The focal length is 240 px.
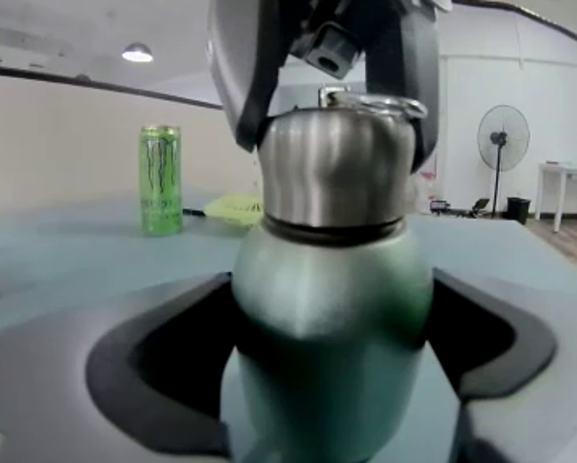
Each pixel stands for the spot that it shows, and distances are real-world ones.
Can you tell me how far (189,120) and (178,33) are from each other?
16.615 feet

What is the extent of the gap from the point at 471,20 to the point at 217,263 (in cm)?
384.3

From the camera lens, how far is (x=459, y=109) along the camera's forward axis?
232.7 centimetres

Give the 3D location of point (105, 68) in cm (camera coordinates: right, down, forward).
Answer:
(-529.5, -402.2, 500.5)

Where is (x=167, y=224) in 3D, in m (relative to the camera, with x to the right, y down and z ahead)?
(-0.160, -0.004, 0.316)

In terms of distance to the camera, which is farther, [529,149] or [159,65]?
[159,65]

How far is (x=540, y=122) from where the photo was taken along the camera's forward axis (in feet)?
6.167

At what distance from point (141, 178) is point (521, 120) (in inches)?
141.15

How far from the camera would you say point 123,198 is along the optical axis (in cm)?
50.4

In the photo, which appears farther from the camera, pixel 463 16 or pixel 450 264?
pixel 463 16

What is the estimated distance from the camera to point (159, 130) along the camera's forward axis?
0.908 ft

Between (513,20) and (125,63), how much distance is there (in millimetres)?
8011

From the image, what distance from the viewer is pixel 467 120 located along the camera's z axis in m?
2.334

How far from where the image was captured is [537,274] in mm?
192

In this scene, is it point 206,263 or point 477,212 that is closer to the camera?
point 206,263

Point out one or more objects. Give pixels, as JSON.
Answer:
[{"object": "green cup", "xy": [328, 288]}]

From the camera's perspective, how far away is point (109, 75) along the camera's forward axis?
5.078 meters

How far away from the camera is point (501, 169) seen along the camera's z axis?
2.229m
